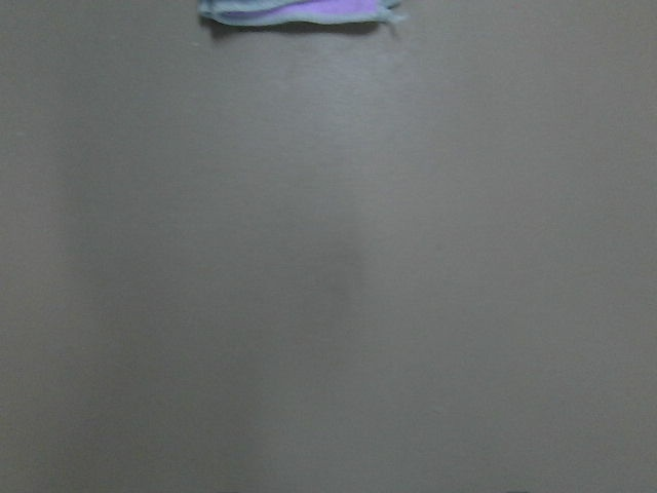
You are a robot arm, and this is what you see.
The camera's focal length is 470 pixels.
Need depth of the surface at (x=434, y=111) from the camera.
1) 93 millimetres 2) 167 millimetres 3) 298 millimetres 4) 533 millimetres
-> 3) 298 millimetres
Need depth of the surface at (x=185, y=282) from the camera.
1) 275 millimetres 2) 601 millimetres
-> 1) 275 millimetres
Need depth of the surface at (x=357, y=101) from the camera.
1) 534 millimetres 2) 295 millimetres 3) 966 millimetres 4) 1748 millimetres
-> 2) 295 millimetres
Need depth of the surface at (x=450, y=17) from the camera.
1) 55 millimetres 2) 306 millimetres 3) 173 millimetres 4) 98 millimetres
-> 2) 306 millimetres
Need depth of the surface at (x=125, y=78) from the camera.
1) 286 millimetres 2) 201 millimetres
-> 1) 286 millimetres
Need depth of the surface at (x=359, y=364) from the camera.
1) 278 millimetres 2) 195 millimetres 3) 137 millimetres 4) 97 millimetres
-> 1) 278 millimetres
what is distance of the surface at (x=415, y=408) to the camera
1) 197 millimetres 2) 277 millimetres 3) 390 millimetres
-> 2) 277 millimetres
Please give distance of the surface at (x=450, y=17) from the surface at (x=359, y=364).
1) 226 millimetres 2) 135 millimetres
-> 1) 226 millimetres
